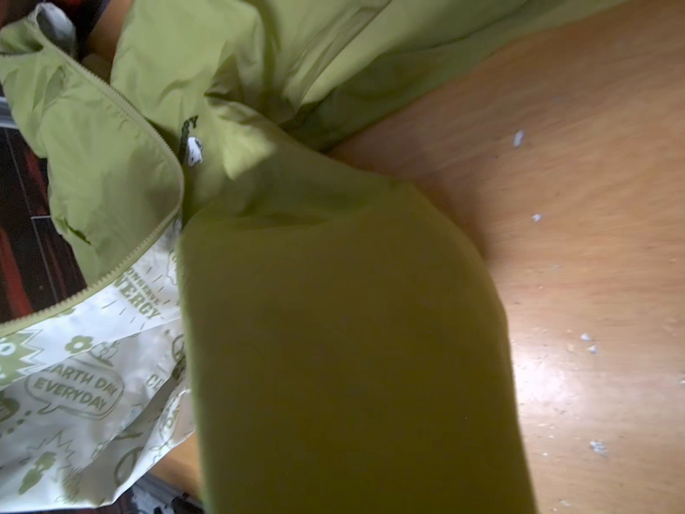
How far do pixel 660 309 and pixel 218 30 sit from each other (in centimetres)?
35.5

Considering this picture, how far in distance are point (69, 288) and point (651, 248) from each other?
87.2 centimetres

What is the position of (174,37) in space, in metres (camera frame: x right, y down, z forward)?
(-0.160, -0.196, 0.262)

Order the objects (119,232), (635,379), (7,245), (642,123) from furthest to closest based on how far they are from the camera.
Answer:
(7,245)
(119,232)
(635,379)
(642,123)

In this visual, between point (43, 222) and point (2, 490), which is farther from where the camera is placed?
point (43, 222)

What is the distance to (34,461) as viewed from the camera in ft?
0.641

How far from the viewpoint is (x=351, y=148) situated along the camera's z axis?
22.9 centimetres

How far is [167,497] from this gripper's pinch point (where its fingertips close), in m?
0.671

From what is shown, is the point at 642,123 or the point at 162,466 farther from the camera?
the point at 162,466

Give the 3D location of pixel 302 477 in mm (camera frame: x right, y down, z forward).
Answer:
(-9, 46, 64)

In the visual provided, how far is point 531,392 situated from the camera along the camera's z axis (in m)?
0.200

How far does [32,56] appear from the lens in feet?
1.108

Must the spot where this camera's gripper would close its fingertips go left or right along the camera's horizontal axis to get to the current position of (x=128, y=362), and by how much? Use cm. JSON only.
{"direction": "left", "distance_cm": 17.1}

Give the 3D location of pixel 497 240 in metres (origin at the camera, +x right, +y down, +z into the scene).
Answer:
(0.100, -0.010, 0.193)

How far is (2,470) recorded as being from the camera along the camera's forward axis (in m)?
0.184

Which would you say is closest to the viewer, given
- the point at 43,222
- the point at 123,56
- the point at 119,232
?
the point at 123,56

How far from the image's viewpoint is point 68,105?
0.316 meters

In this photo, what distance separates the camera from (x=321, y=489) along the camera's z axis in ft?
0.198

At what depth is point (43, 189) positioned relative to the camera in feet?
1.889

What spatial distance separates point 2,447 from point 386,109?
1.134 ft

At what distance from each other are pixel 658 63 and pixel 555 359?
15.6 centimetres

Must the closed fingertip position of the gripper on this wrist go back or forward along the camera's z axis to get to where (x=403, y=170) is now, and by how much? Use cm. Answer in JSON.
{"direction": "forward", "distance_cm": 11.8}

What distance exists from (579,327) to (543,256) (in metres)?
0.044

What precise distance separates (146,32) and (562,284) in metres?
0.402

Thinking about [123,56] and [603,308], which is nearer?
[603,308]

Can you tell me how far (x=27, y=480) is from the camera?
19.1 centimetres

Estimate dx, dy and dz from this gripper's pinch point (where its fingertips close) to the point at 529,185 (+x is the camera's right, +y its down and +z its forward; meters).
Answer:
(0.118, -0.090, 0.084)
